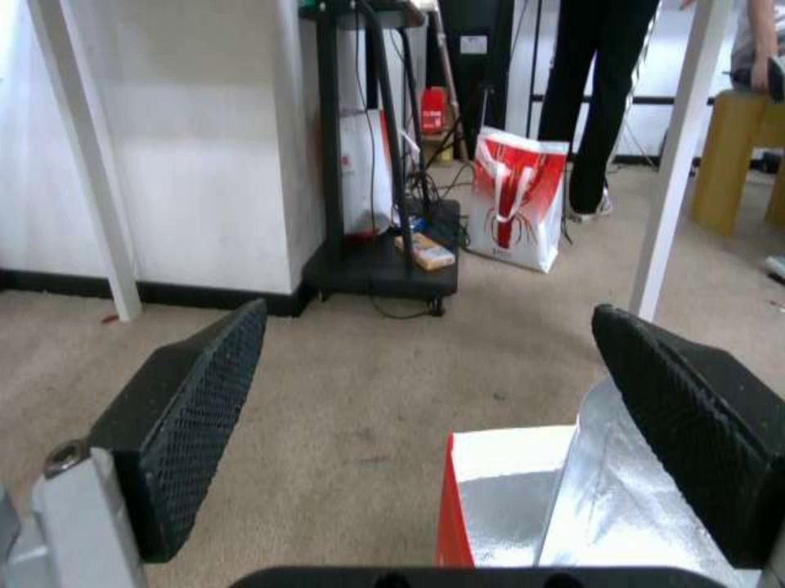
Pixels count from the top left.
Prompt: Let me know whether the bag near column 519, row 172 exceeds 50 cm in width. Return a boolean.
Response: false

